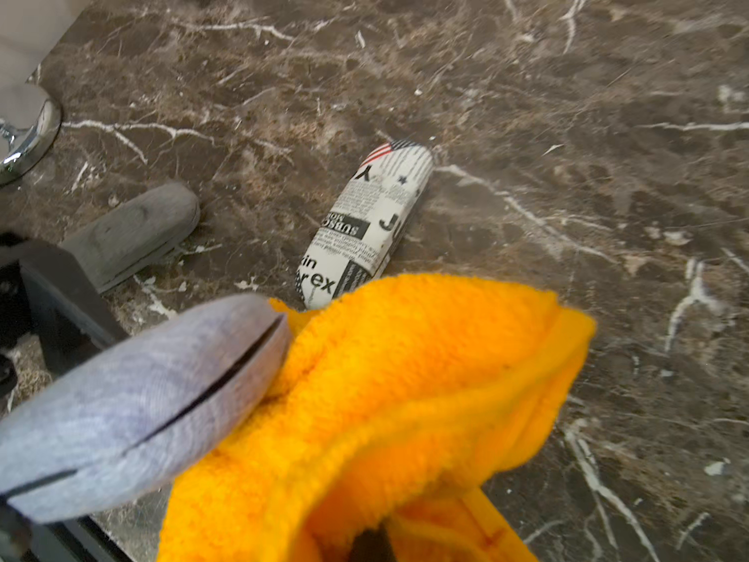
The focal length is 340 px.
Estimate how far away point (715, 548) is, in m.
0.194
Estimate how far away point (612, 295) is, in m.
0.247
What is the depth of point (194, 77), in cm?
42.2
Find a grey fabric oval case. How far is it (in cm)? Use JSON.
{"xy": [125, 422], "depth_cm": 7.2}
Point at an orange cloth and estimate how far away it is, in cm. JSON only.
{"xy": [465, 359], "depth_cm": 8.0}
